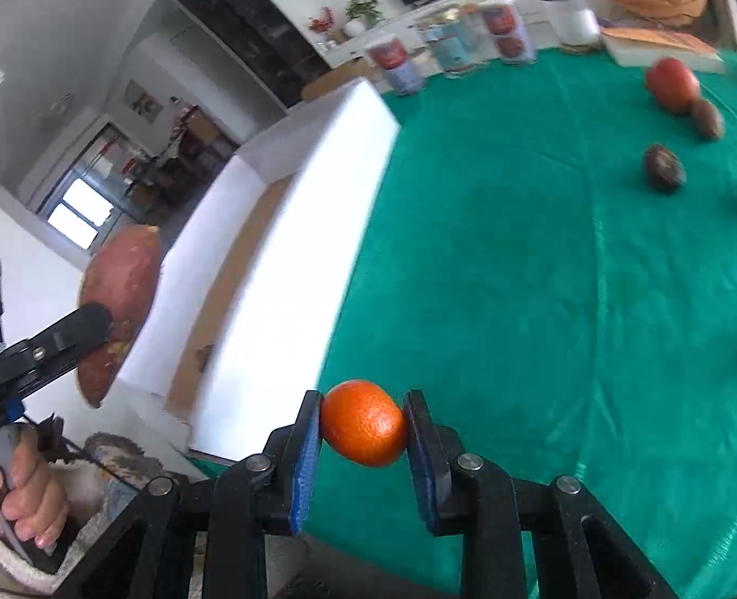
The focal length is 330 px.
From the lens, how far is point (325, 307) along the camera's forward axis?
0.986 ft

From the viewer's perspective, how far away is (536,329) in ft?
0.646

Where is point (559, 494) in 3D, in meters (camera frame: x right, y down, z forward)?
(0.044, 0.044, 0.057)

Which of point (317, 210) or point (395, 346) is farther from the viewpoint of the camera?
point (317, 210)

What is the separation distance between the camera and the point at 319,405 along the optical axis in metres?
0.102

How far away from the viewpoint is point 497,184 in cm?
28.5

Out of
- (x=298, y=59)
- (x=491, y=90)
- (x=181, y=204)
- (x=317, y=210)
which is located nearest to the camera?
(x=317, y=210)

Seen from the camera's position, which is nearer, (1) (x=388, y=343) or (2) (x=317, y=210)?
(1) (x=388, y=343)

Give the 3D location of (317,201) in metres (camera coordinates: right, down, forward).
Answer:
(-0.049, -0.095, 0.306)

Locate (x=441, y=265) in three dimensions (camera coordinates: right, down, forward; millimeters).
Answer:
(62, -29, 272)

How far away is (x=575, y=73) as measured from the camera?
0.312 metres

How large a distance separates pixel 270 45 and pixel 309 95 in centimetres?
79.6

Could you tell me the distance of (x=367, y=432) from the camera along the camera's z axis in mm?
92

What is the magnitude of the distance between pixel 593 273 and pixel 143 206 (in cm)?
538.2

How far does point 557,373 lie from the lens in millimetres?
175

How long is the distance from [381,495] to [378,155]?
388 mm

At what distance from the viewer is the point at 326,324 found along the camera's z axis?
299 mm

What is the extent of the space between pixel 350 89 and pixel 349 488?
45.5 cm

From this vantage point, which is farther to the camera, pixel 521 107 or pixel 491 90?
pixel 491 90

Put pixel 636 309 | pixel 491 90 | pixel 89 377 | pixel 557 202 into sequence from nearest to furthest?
pixel 89 377, pixel 636 309, pixel 557 202, pixel 491 90

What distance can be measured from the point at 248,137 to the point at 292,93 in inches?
47.39

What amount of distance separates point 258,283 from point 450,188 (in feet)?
0.690

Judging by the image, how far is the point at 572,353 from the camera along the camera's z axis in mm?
175
